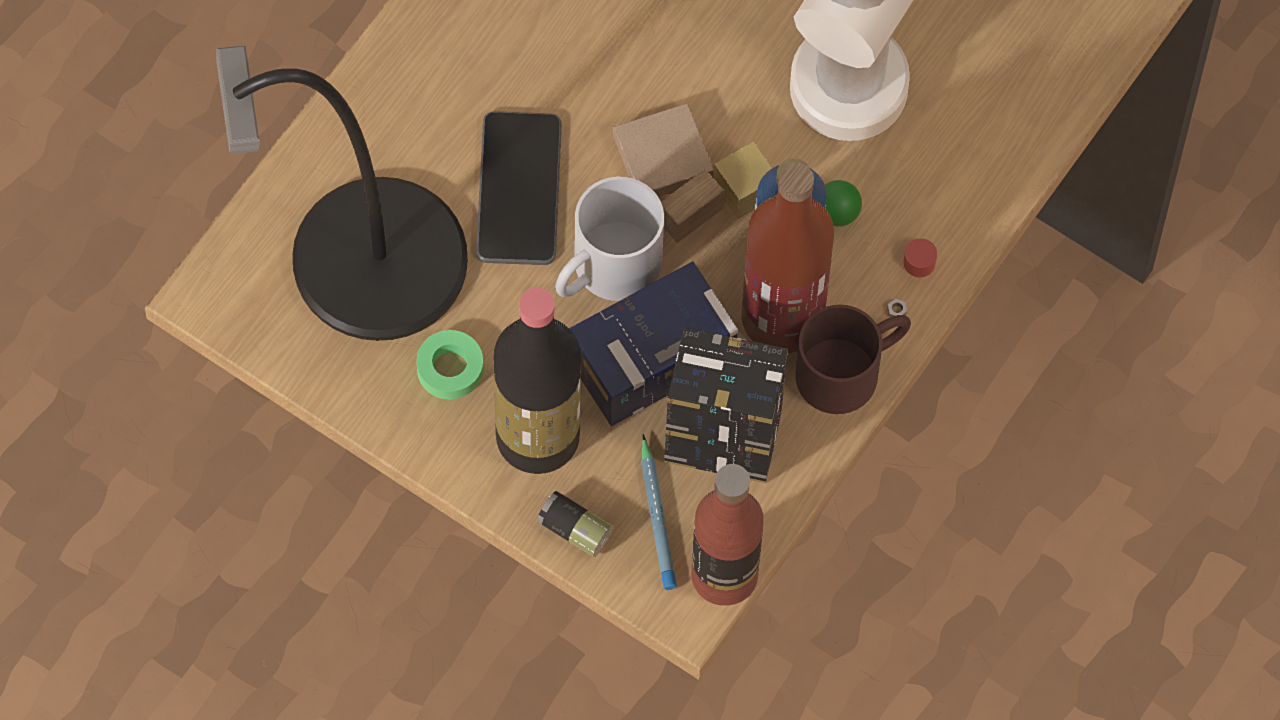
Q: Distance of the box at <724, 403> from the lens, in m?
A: 4.80
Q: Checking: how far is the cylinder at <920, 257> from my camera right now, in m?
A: 5.00
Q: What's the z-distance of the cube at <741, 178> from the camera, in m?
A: 5.01
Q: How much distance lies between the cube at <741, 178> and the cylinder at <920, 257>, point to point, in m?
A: 0.18
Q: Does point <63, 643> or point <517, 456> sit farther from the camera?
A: point <63, 643>
